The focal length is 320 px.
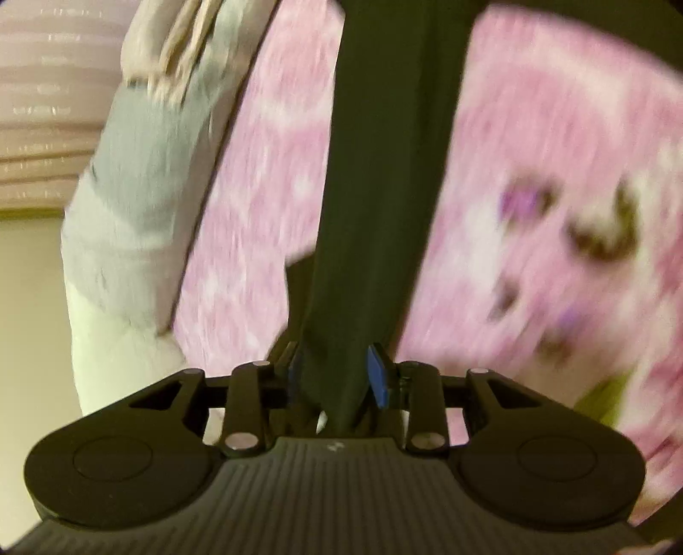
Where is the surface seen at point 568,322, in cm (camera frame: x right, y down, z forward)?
(15.2, 2.5, 17.4)

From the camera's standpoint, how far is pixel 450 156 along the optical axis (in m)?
0.220

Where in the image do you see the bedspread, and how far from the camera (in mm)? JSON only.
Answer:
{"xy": [533, 127], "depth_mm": 174}

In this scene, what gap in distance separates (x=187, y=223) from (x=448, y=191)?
1.499 ft

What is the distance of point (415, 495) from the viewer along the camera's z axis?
4.7cm

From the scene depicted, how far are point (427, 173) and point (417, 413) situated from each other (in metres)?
0.200

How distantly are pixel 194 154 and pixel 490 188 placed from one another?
443 millimetres

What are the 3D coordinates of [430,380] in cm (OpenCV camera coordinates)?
(2.8, 3.0, 9.5)

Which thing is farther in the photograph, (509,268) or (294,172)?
(294,172)

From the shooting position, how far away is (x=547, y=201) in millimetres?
177

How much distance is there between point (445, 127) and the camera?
217 millimetres

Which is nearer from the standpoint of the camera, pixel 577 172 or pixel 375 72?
pixel 577 172

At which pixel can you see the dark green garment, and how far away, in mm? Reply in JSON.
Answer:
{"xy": [383, 171], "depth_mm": 251}

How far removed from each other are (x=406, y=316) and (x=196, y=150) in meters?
0.417

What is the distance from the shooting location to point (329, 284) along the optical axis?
30.0 centimetres

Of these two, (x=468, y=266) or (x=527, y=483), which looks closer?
(x=527, y=483)

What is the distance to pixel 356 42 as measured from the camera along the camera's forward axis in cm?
24.8

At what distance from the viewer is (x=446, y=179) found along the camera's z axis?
225 mm

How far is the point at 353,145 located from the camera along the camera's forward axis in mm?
267
